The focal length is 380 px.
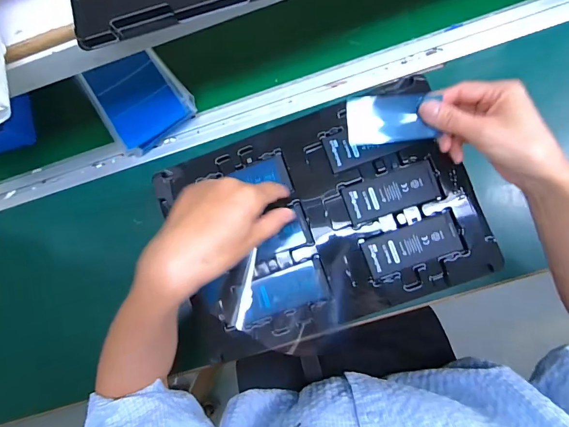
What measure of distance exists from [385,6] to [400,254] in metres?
0.354

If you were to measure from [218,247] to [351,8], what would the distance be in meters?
0.421

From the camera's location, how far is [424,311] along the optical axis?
0.624 metres

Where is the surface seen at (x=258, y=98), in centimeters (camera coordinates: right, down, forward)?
(-3.7, -16.4, 53.9)

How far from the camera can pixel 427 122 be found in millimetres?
352

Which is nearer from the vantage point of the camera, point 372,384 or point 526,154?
point 526,154

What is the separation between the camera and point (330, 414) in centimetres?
33.8

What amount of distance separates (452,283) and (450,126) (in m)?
0.165

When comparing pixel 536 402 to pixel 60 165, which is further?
pixel 60 165

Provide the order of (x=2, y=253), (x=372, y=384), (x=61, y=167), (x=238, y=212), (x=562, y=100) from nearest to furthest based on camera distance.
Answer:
(x=238, y=212), (x=372, y=384), (x=562, y=100), (x=61, y=167), (x=2, y=253)

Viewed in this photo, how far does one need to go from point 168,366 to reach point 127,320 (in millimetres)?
90

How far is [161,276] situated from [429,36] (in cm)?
47.1

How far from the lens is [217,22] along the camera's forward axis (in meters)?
0.356

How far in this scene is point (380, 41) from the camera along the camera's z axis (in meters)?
0.551

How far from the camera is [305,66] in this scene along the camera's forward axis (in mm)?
575

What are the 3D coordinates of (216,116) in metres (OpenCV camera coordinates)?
(-0.098, -0.140, 0.545)

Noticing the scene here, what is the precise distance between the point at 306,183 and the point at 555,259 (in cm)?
26.7

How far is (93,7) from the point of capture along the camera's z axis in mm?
310

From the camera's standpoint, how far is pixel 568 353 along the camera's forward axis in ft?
1.186

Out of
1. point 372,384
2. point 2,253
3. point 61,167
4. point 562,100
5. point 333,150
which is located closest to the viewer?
point 372,384

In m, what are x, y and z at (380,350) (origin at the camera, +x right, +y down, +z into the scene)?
(0.146, 0.208, 0.573)

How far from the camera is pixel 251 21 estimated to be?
53.7 cm

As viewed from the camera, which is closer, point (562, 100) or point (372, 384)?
point (372, 384)
